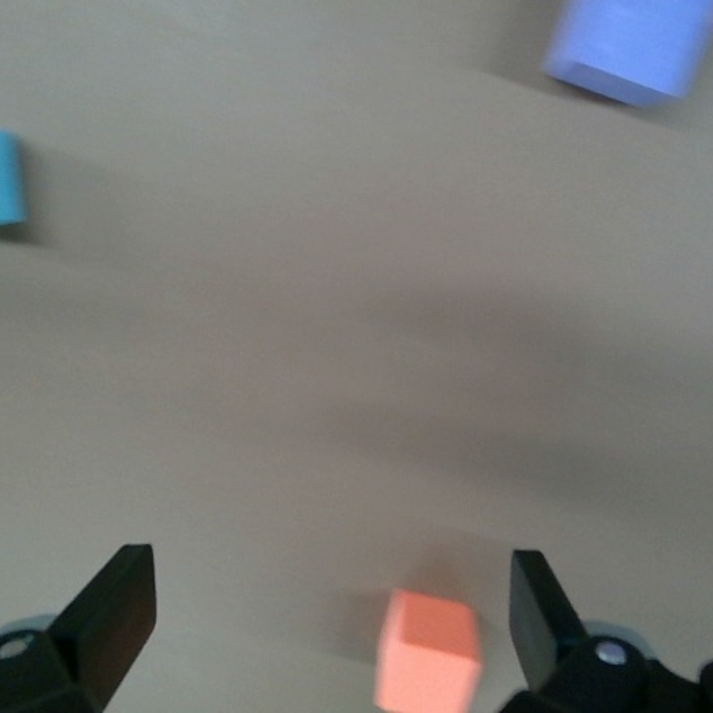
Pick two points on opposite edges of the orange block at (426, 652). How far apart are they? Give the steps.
Real span ≈ 7.5 cm
Edges: (378, 649), (478, 657)
Apparent span = √((478 - 378)² + (657 - 649)²) = 100 px
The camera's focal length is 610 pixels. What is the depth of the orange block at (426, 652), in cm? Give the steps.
Distance from the camera = focal length × real span / apparent span = 610 × 7.5 / 100 = 45.8 cm
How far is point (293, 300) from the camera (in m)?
0.421
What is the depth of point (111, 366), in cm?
44.2
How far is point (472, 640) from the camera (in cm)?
45.6
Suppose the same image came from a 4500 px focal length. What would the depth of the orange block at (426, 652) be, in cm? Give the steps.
Distance from the camera = focal length × real span / apparent span = 4500 × 7.5 / 100 = 337.5 cm
